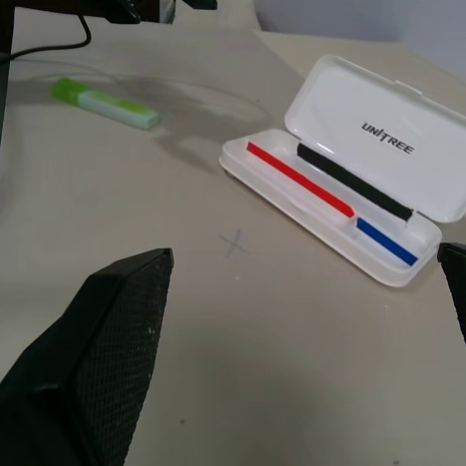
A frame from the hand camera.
Prompt: check: width of the case < 340 millimetres? Yes or no?
Response: Yes.

Prompt: How far does the camera sit from the case?
Response: ~354 millimetres.

Prompt: How far away does the lime-green highlighter sit from the point where this was shot?
Response: ~398 millimetres.

